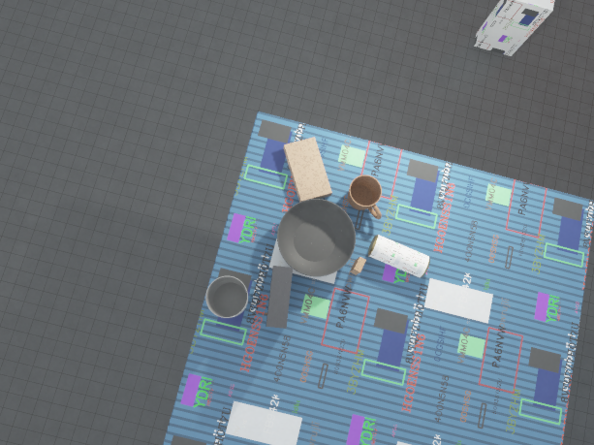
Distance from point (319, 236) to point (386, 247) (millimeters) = 156
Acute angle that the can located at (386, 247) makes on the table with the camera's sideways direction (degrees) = 23
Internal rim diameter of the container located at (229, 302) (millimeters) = 81
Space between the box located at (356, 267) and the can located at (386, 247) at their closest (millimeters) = 18
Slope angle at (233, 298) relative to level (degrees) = 0
